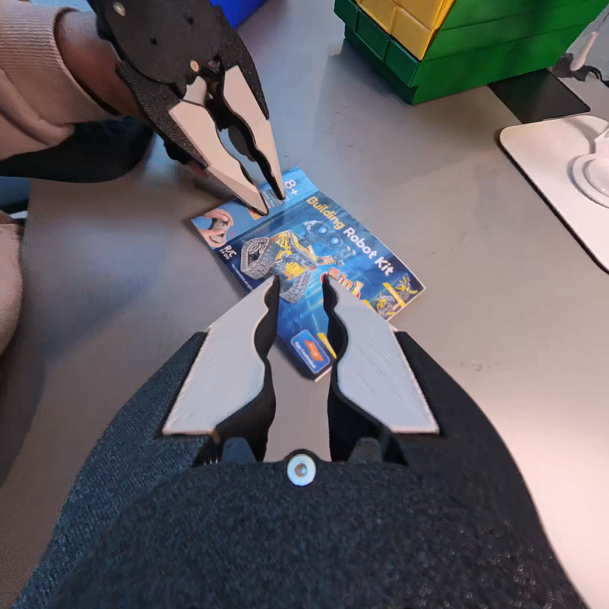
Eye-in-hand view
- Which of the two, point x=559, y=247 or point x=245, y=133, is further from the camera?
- Point x=559, y=247
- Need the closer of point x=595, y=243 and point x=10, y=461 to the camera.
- Point x=10, y=461
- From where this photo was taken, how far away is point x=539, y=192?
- Roughly 11.3 in
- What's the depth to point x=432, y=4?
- Roughly 9.8 in
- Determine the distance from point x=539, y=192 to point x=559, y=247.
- Roughly 2.9 in
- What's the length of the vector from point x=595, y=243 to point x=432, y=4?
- Roughly 11.2 in
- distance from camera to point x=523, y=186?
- Roughly 11.4 in
